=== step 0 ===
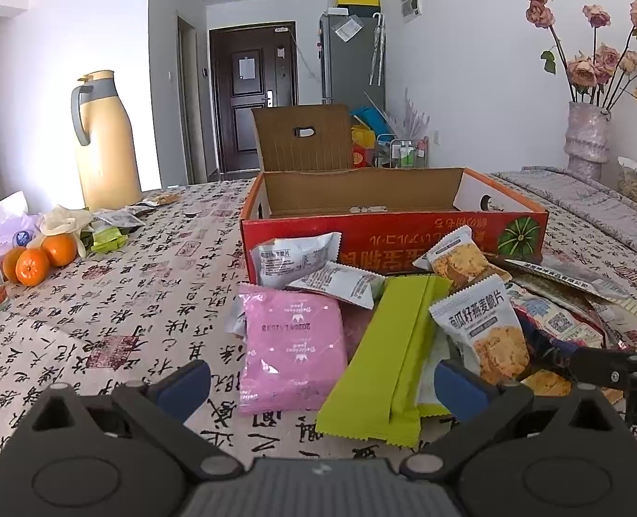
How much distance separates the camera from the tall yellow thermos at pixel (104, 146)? around 23.3 in
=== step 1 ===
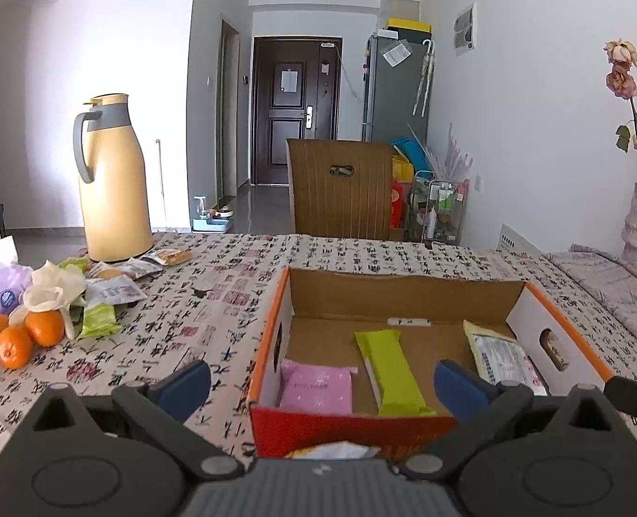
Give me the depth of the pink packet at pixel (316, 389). around 11.8 in
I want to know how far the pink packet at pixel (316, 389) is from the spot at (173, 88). around 107.8 in
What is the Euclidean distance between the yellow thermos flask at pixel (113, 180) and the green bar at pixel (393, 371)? around 21.3 in
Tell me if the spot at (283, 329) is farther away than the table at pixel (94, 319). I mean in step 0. no
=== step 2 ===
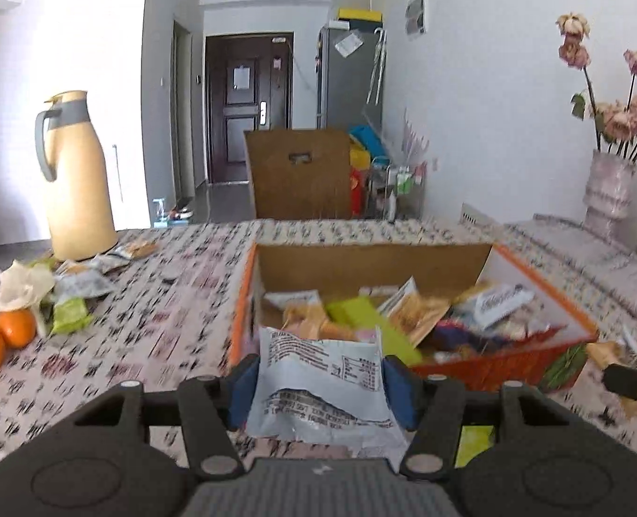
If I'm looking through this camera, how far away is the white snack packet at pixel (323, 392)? around 5.0 in
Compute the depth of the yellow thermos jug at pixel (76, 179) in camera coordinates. around 19.4 in
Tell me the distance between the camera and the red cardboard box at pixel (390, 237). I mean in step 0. around 12.6 in
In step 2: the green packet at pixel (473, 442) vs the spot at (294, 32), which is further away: the spot at (294, 32)
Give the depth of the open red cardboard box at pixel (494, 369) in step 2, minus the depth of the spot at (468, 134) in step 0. -52.3 in
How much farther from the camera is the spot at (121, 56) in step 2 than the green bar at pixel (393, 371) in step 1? 68.2 in
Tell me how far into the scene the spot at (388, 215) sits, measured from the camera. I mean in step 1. around 50.1 in
